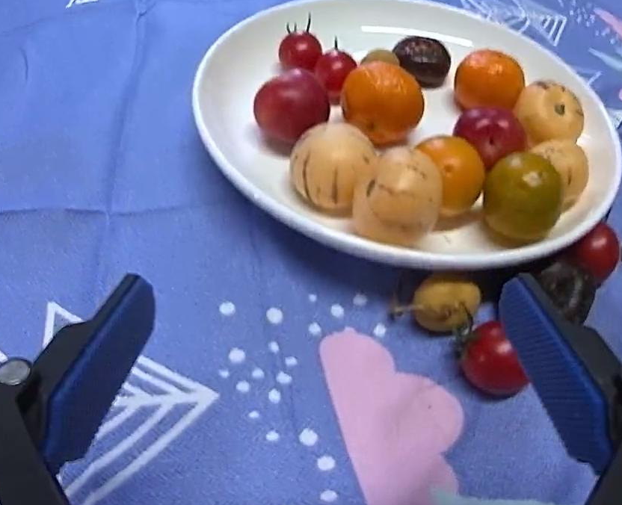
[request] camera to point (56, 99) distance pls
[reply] Approx. 261 millimeters
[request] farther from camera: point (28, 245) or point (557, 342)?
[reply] Point (28, 245)
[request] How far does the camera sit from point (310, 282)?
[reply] Approx. 202 millimeters
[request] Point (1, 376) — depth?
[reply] Approx. 70 millimeters
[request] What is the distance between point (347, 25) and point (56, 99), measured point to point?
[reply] Approx. 219 millimeters
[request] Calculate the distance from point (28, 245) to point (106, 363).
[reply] Approx. 146 millimeters
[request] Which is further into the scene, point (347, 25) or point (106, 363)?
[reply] Point (347, 25)
